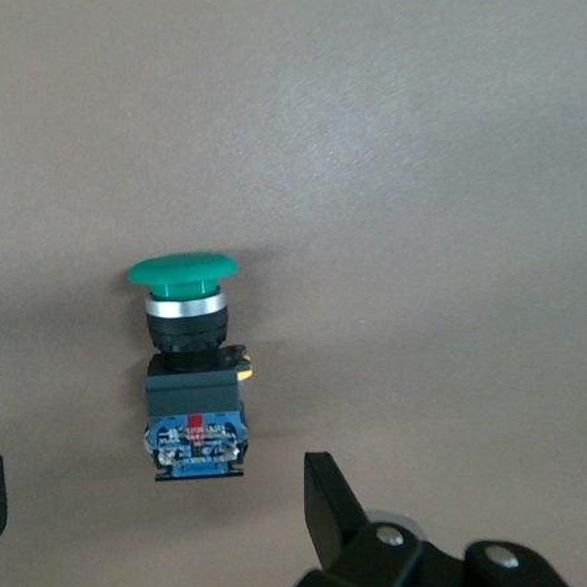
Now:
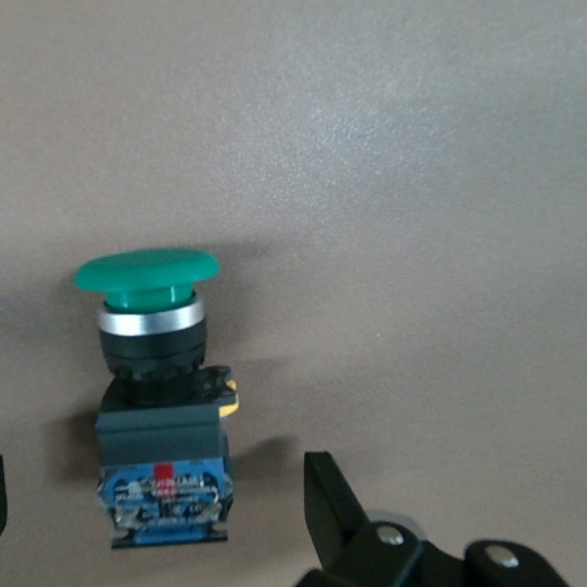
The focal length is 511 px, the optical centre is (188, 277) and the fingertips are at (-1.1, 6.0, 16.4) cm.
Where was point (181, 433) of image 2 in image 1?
[208, 391]
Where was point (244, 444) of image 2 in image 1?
[255, 406]
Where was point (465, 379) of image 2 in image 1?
[433, 358]
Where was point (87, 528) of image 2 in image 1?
[136, 467]
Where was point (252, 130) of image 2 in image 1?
[262, 161]
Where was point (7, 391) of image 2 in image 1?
[69, 364]
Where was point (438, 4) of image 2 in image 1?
[408, 63]
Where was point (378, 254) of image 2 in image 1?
[362, 258]
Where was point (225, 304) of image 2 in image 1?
[241, 296]
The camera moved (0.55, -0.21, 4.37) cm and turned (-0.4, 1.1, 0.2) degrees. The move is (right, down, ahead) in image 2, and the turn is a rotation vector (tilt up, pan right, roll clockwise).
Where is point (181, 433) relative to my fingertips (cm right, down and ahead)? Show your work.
In image 1: (208, 391)
Lens distortion: small
With the camera's turn undone = (208, 391) rotated by (0.4, -1.1, -0.2) degrees = (199, 387)
Disparity in y = 387 - 433 = -46 px
Pixels from centre = 387 - 277 = 110 px
Depth = (focal length * move down - pixels from centre * move ahead) / disparity = (511 * (-0.21) - 110 * 4.37) / (-46) = (-107.31 - 480.7) / (-46) = -588.01 / (-46) = 12.8 cm
Right of the camera = (x - centre x) * depth / focal length = (181 - 188) * 12.8 / 511 = -0.2 cm
Down from the camera = (y - centre y) * depth / focal length = (433 - 277) * 12.8 / 511 = 3.9 cm
Offset = (right, down, depth) - fingertips = (-0.2, 3.9, 12.8) - (-1.1, 6.0, 16.4) = (0.9, -2.1, -3.6) cm
Between the fingers? no
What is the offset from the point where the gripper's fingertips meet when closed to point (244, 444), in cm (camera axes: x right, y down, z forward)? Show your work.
In image 1: (255, 406)
Lens distortion: small
With the camera's turn undone = (255, 406) rotated by (0.4, -1.1, -0.2) degrees = (245, 402)
Disparity in y = 402 - 444 = -42 px
Pixels from centre = 402 - 277 = 125 px
Depth = (focal length * move down - pixels from centre * move ahead) / disparity = (511 * (-0.21) - 125 * 4.37) / (-42) = (-107.31 - 546.25) / (-42) = -653.56 / (-42) = 15.6 cm
Right of the camera = (x - centre x) * depth / focal length = (244 - 188) * 15.6 / 511 = 1.7 cm
Down from the camera = (y - centre y) * depth / focal length = (444 - 277) * 15.6 / 511 = 5.1 cm
Offset = (right, down, depth) - fingertips = (1.7, 5.1, 15.6) - (-1.1, 6.0, 16.4) = (2.8, -0.9, -0.8) cm
Between the fingers? maybe
